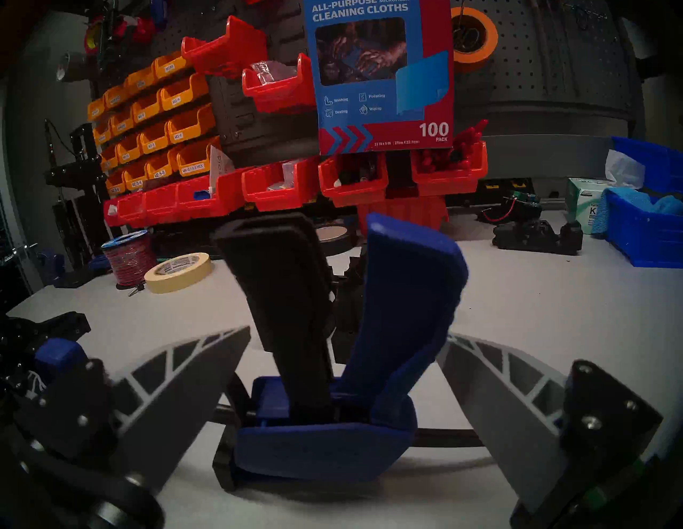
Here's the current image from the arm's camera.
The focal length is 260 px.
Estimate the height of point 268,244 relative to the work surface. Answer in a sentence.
Its height is 14.5 cm.
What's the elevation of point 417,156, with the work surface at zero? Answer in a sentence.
It's 14.0 cm up.
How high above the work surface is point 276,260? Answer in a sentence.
It's 14.0 cm up.
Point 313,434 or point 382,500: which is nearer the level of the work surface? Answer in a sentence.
Point 382,500 is lower.
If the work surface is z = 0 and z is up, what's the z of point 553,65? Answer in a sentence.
Its height is 29.2 cm.
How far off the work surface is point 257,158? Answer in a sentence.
It's 17.1 cm up.
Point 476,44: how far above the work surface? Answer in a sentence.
Its height is 32.1 cm.
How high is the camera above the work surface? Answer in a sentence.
It's 16.6 cm up.
